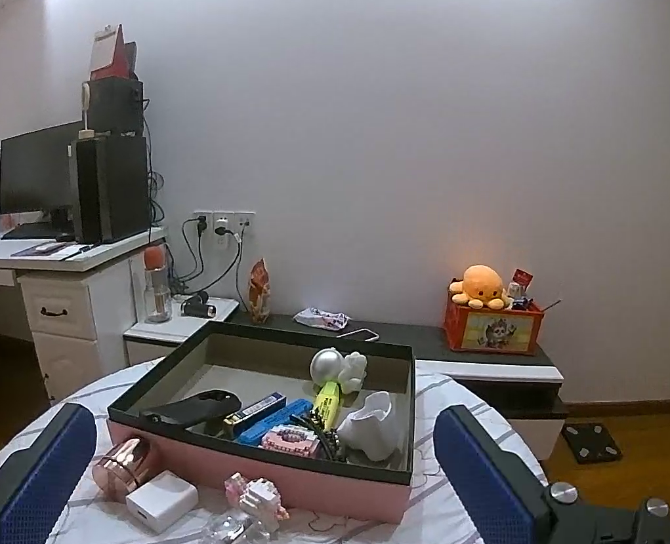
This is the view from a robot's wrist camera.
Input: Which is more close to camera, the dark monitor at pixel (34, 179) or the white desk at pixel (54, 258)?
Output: the white desk
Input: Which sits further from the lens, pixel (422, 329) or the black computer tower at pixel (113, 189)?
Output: pixel (422, 329)
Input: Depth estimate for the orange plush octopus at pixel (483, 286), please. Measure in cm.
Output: 124.9cm
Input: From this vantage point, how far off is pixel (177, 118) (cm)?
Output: 136.5cm
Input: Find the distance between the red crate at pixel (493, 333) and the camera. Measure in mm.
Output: 1269mm
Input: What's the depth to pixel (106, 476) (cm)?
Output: 26.2cm
